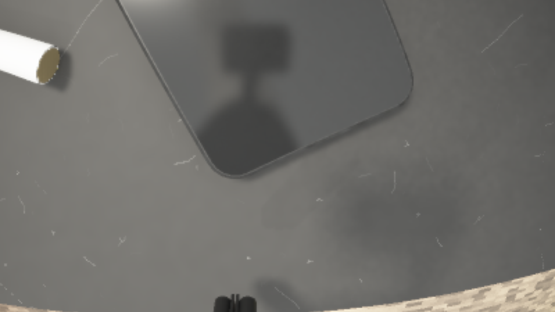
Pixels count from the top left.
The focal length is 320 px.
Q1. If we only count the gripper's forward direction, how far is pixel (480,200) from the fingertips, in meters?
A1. 0.029 meters

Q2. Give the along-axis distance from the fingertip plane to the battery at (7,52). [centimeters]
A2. 1.2 centimeters

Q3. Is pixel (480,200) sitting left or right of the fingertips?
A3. Right

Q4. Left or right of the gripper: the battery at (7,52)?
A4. Left

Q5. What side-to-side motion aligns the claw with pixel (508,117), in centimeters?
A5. 11.4 centimeters to the right

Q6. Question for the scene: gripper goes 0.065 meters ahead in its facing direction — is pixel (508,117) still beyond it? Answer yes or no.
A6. No

